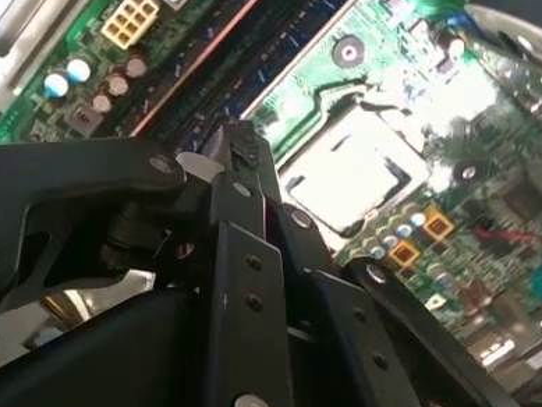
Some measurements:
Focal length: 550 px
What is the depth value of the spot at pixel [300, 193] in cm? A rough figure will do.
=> Depth: 22cm.
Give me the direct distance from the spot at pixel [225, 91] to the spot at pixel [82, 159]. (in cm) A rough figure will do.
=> It's about 10cm.
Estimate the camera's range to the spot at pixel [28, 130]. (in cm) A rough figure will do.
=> That's 20cm.
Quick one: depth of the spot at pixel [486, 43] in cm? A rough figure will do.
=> The depth is 18cm.
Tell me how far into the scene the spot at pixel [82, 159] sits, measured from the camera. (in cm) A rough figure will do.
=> About 10cm from the camera.
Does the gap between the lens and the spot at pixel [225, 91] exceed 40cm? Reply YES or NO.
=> NO
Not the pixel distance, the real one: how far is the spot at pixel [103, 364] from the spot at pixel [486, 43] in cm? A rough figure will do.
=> Estimated: 16cm.
